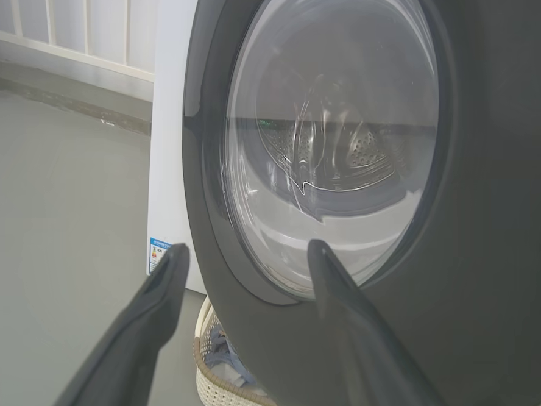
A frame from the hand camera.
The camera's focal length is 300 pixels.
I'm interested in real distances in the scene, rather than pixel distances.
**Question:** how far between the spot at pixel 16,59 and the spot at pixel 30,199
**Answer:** Approx. 1124 millimetres

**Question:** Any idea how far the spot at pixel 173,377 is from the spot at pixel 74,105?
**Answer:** Approx. 1342 millimetres

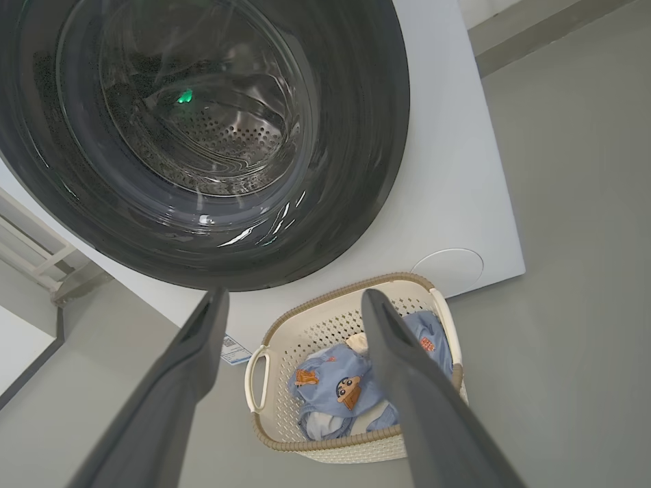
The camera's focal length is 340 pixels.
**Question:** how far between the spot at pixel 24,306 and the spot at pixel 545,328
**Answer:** Approx. 1783 millimetres

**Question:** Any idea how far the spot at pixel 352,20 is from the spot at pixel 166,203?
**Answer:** Approx. 335 millimetres

